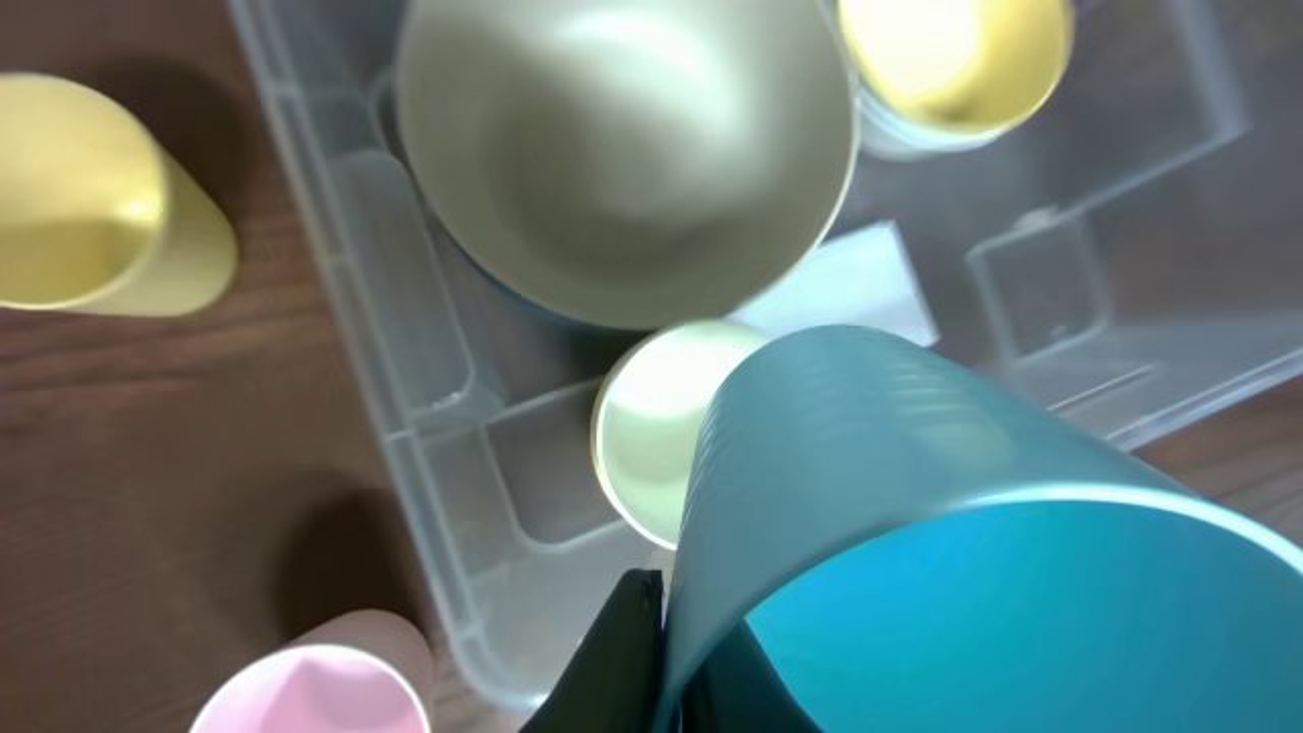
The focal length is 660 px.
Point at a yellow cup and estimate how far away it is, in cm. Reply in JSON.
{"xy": [115, 231], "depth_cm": 28.3}
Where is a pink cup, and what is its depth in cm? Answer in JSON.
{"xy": [347, 683], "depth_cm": 29.0}
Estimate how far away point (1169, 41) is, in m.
0.336
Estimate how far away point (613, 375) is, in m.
0.226
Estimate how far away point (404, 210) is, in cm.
23.1
